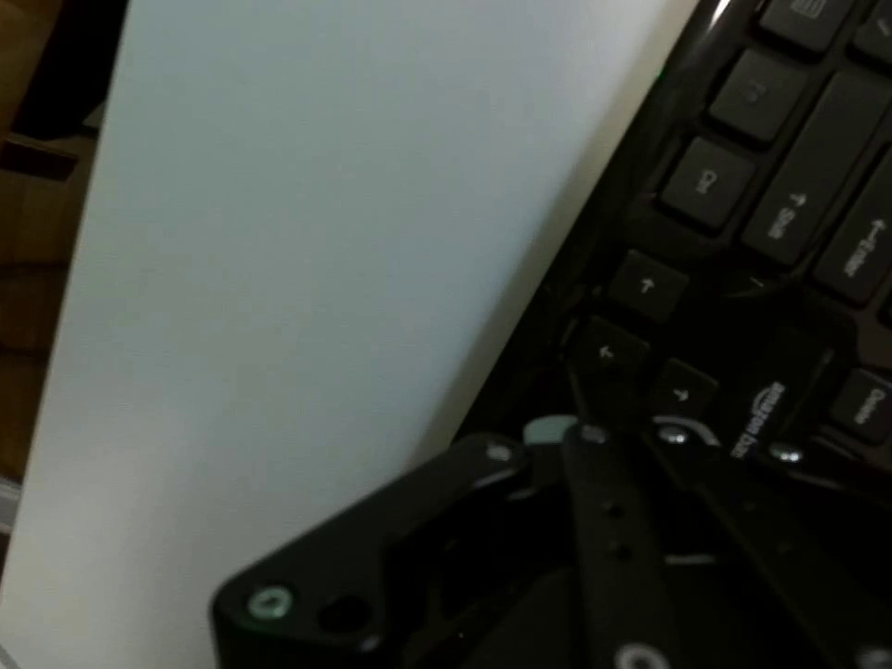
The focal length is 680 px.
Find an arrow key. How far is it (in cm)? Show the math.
Position in the image: (649, 285)
Edges: (616, 273), (677, 303)
Size in pixels = sqrt((677 - 616)^2 + (303 - 273)^2) = 68 px
Actual size ≈ 1.7 cm
Distance from the camera = focal length * actual size / size in pixels = 680 * 1.7 / 68 = 17.0 cm
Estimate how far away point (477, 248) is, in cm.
19.2
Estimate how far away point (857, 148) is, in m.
0.16
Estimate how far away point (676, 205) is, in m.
0.17
